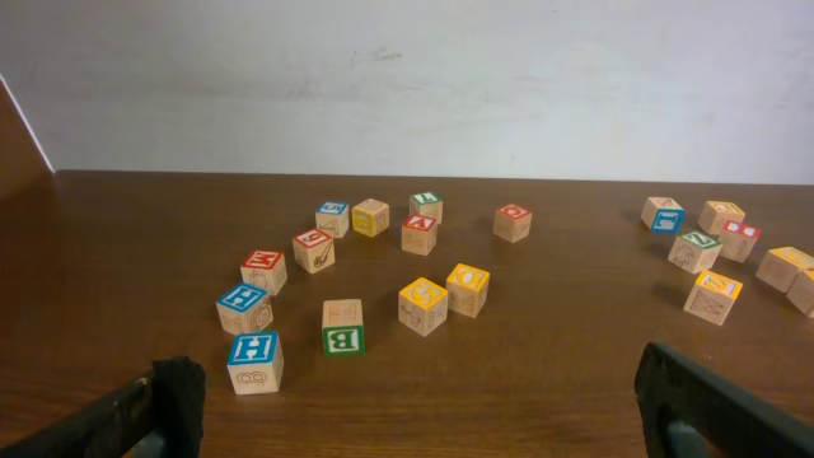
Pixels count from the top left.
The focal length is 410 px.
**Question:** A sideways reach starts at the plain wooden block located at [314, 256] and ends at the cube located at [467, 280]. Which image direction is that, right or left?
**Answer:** right

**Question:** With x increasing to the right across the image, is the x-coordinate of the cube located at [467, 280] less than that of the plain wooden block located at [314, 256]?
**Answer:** no

